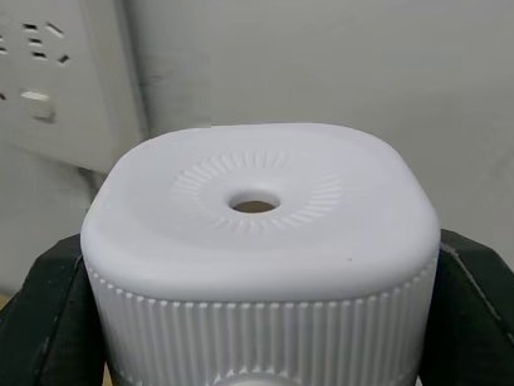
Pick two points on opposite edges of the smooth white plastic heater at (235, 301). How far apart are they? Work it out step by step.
Real size ≈ 4.8 cm
Edge pixels: (97, 301), (429, 301)
Size in the image = 429 - 97 = 332 px
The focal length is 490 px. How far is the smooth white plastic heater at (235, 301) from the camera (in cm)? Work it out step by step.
Distance from the camera = focal length × real size / size in the image = 490 × 4.8 / 332 = 7.1 cm
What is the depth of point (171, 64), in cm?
23.2
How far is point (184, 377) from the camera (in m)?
0.069
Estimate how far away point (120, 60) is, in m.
0.207
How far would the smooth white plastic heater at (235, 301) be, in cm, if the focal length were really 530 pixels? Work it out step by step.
Distance from the camera = focal length × real size / size in the image = 530 × 4.8 / 332 = 7.7 cm
